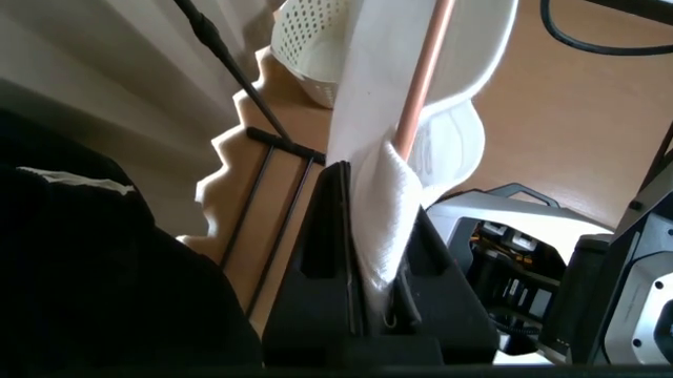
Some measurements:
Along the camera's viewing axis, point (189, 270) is 22.2 inches out.
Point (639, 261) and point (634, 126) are 44.9 inches apart.
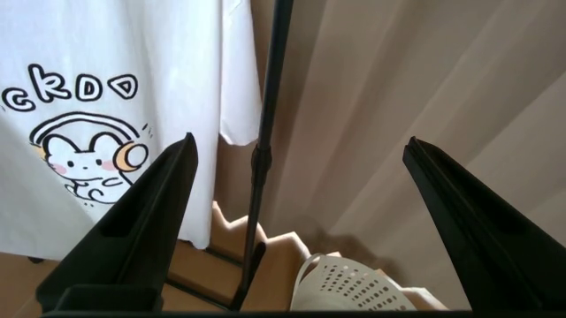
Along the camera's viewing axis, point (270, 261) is 47.3 inches out.
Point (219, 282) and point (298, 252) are 14.0 inches apart.
